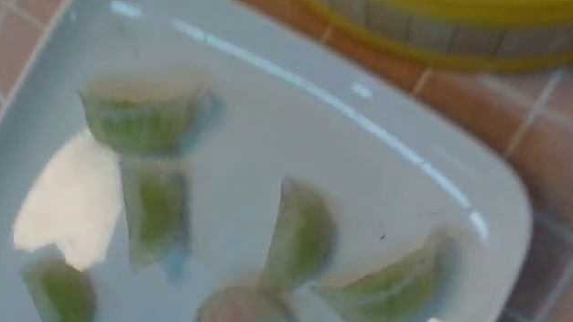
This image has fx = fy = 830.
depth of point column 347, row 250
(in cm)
Point column 347, row 250 is at a depth of 36.7 cm.

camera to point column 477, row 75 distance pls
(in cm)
Point column 477, row 75 appears at a camera distance of 37.5 cm.

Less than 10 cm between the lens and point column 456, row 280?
no

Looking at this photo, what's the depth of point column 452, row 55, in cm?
Point column 452, row 55 appears at a camera distance of 35.8 cm.

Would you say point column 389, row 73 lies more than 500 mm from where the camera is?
no

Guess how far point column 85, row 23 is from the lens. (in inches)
Along the camera's viewing axis, point column 85, row 23 is 14.9 in out.

